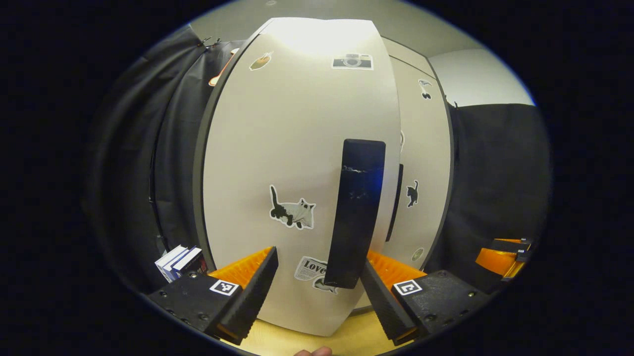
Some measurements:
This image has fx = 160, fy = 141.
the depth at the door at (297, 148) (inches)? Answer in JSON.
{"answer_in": 5.3}
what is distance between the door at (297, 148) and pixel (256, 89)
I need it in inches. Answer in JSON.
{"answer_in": 3.8}
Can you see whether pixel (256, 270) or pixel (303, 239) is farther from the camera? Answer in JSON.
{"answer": "pixel (303, 239)"}
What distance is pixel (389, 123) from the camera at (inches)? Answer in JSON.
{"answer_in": 4.6}
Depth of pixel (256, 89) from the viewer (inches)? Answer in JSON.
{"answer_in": 5.5}
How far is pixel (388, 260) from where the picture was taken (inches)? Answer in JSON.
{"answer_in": 4.1}
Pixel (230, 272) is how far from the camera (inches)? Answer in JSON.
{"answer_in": 3.3}
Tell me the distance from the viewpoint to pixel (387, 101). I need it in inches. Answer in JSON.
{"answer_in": 4.5}
